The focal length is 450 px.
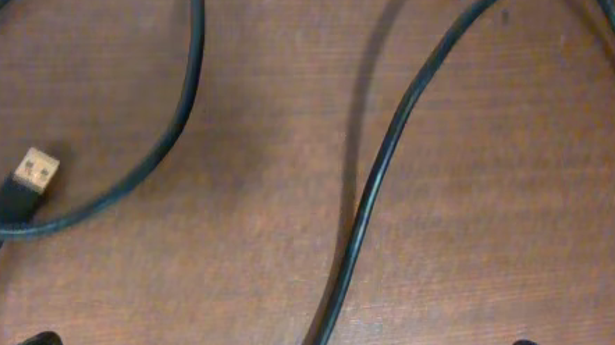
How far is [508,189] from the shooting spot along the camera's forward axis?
0.693 ft

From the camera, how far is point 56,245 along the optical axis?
6.80 inches

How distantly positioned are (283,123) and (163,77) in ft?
0.18

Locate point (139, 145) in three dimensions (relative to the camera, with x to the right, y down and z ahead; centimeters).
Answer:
(-7.0, -1.1, 18.6)

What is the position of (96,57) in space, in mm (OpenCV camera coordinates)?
(-90, -49, 191)

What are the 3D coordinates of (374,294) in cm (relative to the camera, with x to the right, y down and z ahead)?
(2.9, 5.2, 19.1)

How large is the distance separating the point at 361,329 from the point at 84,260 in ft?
0.38

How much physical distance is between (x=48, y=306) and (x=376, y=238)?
5.32 inches

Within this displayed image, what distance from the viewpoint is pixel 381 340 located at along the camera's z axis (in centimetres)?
18.7

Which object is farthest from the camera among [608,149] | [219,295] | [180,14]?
[608,149]

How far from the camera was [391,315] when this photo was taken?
0.19 metres

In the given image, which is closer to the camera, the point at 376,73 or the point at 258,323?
the point at 258,323

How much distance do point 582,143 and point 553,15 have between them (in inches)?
2.63

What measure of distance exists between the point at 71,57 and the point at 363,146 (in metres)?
0.13

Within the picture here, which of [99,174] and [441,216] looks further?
[441,216]

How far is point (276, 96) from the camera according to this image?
0.659ft

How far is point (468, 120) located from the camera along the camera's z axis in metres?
0.21

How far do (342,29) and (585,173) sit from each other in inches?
5.28

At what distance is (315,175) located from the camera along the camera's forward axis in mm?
197

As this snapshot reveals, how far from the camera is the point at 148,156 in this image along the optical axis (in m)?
0.18

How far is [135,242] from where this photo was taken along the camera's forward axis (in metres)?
0.18

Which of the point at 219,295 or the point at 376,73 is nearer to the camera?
the point at 219,295

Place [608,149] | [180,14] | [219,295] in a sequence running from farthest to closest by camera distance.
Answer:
[608,149] → [180,14] → [219,295]
